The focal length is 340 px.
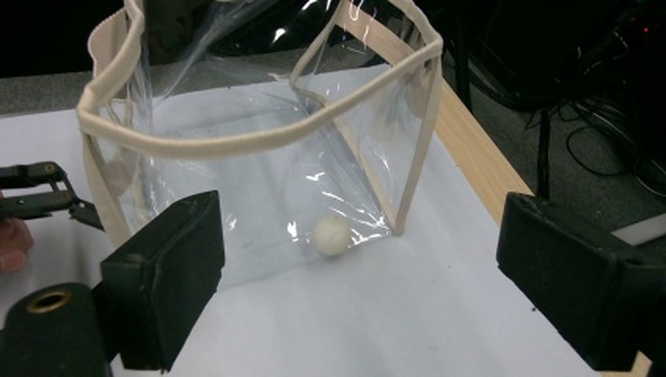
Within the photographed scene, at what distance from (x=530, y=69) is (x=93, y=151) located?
158.1 cm

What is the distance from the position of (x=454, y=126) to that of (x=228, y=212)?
34.2cm

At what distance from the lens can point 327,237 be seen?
0.354 meters

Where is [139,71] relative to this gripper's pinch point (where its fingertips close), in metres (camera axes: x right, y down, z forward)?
(-0.119, -0.073, 0.081)

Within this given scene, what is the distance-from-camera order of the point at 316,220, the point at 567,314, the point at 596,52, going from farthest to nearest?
the point at 596,52 → the point at 316,220 → the point at 567,314

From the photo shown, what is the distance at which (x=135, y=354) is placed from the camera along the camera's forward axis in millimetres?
64

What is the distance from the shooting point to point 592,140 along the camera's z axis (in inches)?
56.53

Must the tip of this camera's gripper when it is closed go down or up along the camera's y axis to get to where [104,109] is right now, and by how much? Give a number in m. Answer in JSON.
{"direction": "up", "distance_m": 0.043}

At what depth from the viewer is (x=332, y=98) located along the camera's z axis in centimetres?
46.7

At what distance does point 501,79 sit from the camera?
147.1 centimetres

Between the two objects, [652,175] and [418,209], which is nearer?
[418,209]

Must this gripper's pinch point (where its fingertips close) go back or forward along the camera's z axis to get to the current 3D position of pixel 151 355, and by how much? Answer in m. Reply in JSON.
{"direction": "back", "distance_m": 0.049}

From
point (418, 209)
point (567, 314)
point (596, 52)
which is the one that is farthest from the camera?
point (596, 52)

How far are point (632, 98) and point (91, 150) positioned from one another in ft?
6.245

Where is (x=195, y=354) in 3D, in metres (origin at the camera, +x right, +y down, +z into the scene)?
(-0.114, 0.139, 0.283)

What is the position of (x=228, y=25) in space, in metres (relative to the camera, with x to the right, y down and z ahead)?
(-0.101, -0.157, 0.329)

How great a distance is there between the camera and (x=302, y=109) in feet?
1.479

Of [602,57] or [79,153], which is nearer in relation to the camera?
[79,153]

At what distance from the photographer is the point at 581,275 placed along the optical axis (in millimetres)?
69

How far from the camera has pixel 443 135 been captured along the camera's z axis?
0.485 m

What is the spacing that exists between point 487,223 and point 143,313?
396 millimetres

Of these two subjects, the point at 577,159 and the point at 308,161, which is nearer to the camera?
the point at 308,161

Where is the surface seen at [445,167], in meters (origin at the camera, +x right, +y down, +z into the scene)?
(0.143, -0.026, 0.433)

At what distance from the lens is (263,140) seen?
149 mm

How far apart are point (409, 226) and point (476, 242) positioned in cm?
7.7

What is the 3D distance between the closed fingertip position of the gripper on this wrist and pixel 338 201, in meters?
0.271
